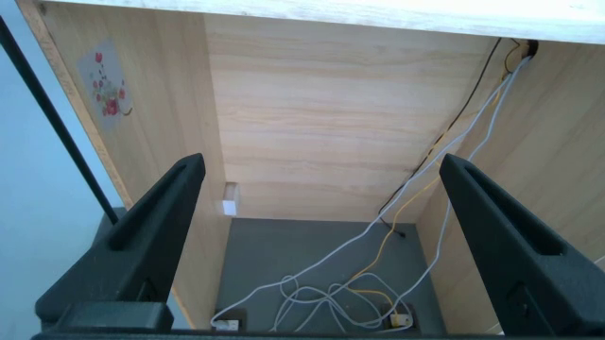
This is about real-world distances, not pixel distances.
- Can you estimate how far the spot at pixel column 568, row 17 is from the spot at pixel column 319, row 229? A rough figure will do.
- 1030 mm.
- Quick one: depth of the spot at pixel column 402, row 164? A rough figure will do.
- 1047 mm.
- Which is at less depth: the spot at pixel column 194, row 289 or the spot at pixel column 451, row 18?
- The spot at pixel column 451, row 18.
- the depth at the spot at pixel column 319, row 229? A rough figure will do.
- 1217 mm.
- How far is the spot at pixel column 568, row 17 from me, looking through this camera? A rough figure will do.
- 248 mm.
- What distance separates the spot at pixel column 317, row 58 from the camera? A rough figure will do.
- 779 mm.
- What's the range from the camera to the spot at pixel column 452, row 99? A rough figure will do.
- 876 mm.
